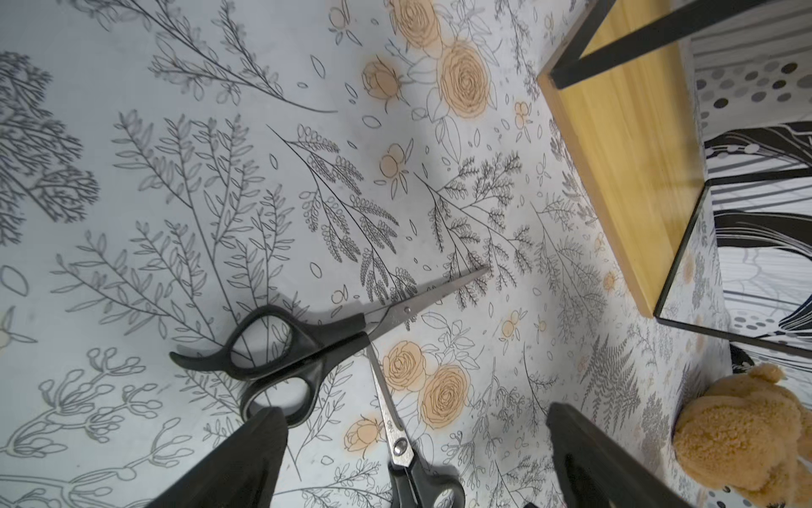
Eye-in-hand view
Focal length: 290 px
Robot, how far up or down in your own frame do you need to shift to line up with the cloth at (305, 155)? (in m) 0.068 metres up
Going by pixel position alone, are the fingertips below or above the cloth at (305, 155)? below
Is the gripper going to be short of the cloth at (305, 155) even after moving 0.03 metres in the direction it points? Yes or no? yes
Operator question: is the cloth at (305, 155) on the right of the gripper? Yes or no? no
